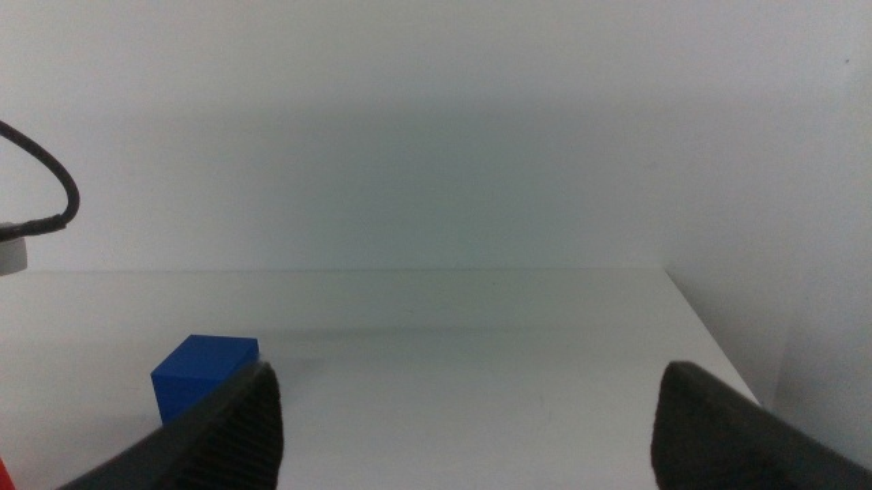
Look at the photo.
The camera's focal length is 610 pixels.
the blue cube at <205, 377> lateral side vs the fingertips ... left
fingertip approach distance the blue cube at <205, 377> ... 9.2 inches
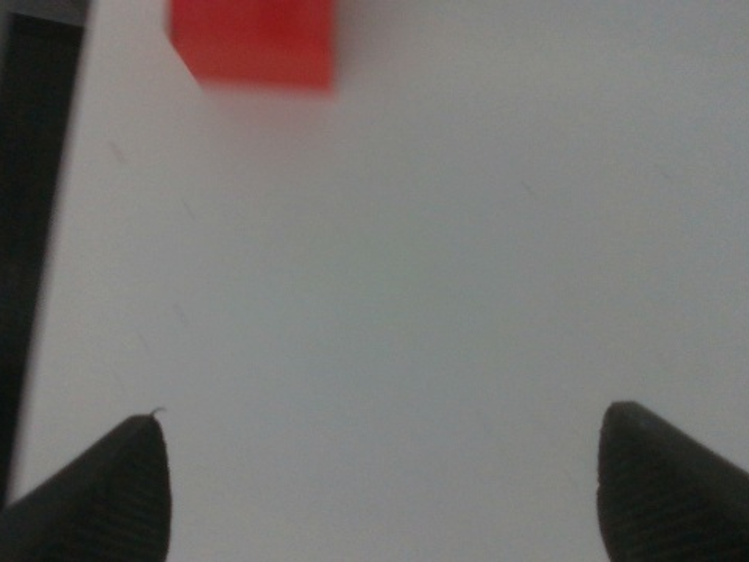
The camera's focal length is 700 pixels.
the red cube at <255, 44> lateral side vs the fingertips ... left
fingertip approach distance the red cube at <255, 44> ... 5.5 inches
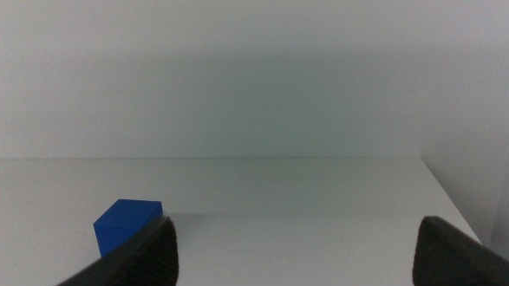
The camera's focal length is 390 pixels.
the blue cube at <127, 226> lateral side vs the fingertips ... left
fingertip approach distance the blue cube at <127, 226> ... 9.2 inches
